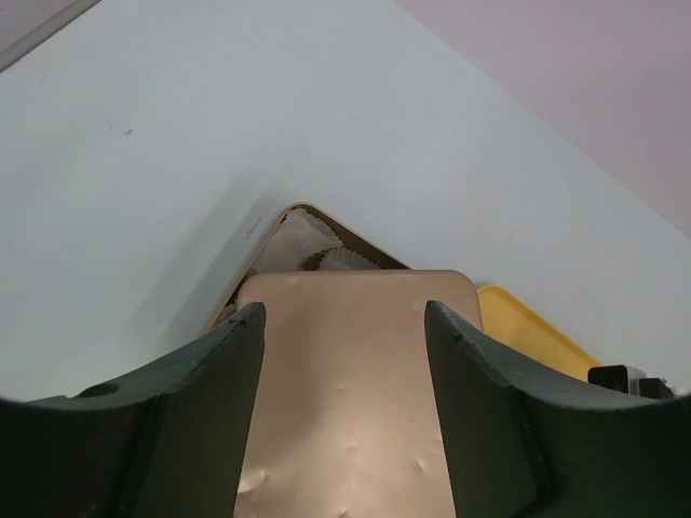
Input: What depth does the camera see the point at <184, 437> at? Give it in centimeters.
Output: 7.7
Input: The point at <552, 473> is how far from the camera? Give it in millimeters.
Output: 61
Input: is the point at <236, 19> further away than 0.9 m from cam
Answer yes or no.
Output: no
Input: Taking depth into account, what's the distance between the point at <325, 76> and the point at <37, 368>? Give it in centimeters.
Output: 38.7
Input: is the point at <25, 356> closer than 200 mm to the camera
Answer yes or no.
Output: no
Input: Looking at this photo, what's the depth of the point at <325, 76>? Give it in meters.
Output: 0.472
